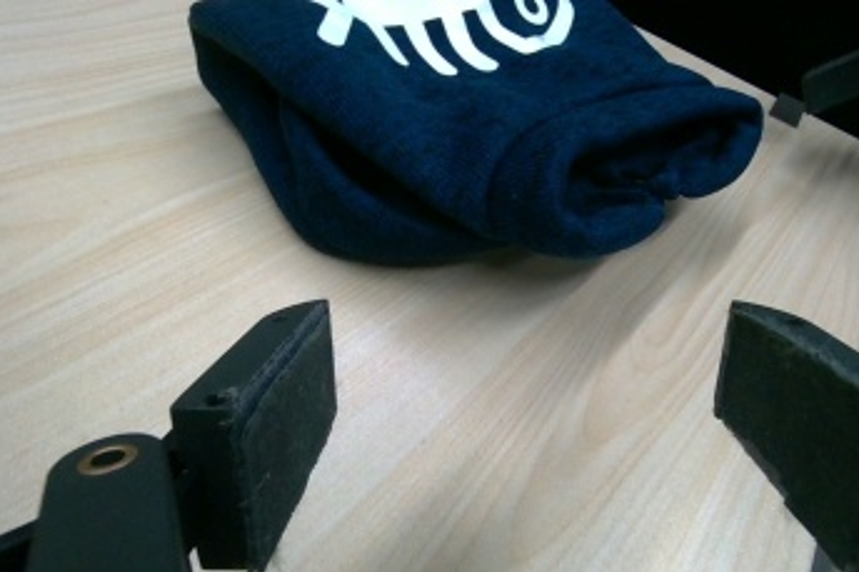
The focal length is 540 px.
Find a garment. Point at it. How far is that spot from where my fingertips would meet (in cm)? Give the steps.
Where the fingertips would meet: pixel (525, 336), depth ≈ 11.4 cm
Garment: pixel (465, 128), depth ≈ 17.3 cm
Ahead = object depth - fingertip depth = 17.3 - 11.4 = 5.9 cm
Right of the fingertips ≈ -1.4 cm
Down from the fingertips ≈ -6.2 cm
Total distance = √(ahead² + right² + down²) = √(5.9² + (-1.4)² + (-6.2)²) = 8.7 cm
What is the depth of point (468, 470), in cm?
14.9
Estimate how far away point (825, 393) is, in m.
0.073
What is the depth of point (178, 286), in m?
0.166
